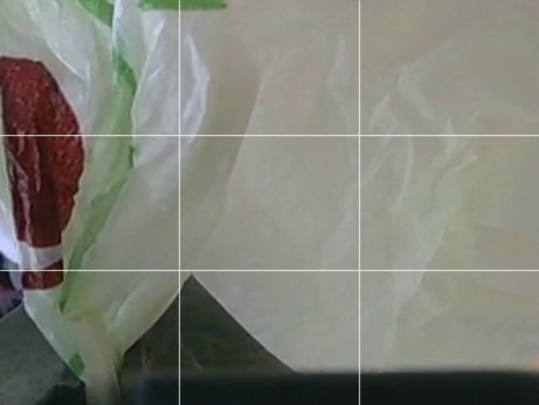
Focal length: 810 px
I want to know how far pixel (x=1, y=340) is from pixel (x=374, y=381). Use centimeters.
5.9 centimeters
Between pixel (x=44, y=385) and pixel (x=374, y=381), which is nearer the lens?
pixel (x=374, y=381)
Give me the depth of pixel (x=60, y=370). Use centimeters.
7.7 centimeters
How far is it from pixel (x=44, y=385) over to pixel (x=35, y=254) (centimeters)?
2.5 centimeters
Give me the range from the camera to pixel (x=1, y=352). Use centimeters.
8.1 centimeters
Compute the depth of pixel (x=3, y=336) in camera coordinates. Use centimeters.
8.6 centimeters
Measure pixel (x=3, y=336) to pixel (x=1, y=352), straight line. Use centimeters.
0.6 centimeters
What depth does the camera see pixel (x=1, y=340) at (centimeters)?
8.4 centimeters
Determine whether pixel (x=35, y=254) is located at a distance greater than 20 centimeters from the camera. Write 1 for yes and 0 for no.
0
